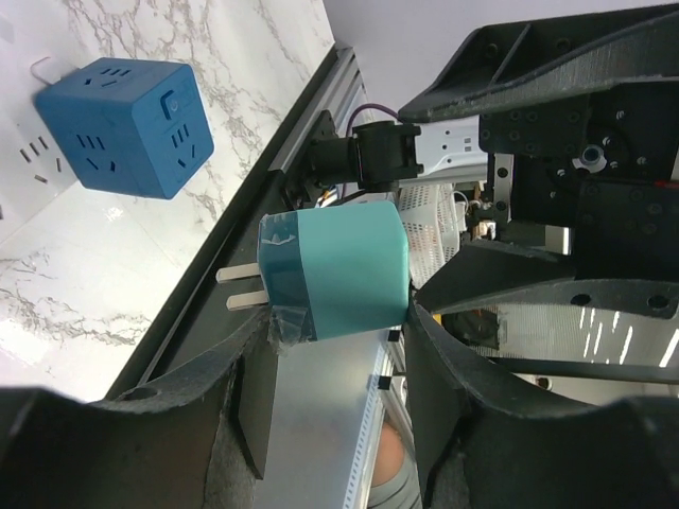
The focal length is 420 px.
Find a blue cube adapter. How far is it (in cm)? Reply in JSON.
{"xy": [331, 265], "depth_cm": 12.2}
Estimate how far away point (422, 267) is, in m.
1.004
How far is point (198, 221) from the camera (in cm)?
38.0
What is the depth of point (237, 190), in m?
0.434
